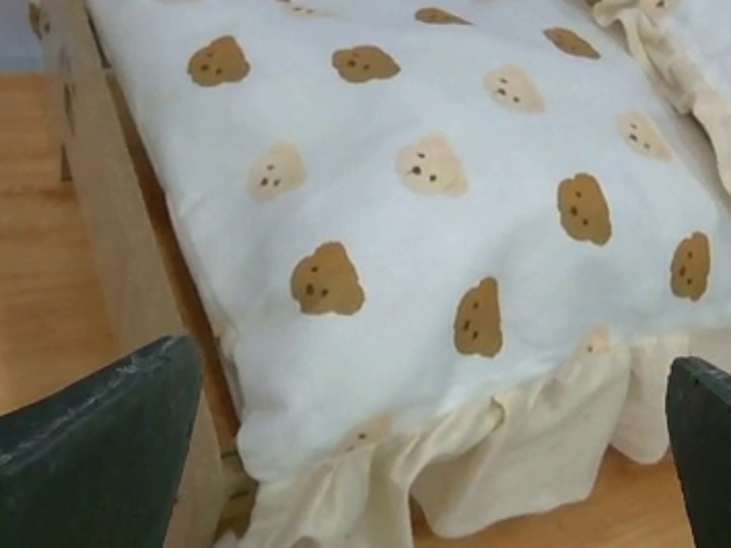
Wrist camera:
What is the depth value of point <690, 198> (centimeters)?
44.2 centimeters
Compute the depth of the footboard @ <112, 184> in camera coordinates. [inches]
16.2 inches
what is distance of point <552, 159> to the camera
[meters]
0.415 meters
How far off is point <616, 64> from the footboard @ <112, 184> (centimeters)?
30.6 centimeters
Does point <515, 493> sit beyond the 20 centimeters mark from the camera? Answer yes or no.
yes
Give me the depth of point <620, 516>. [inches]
20.7 inches
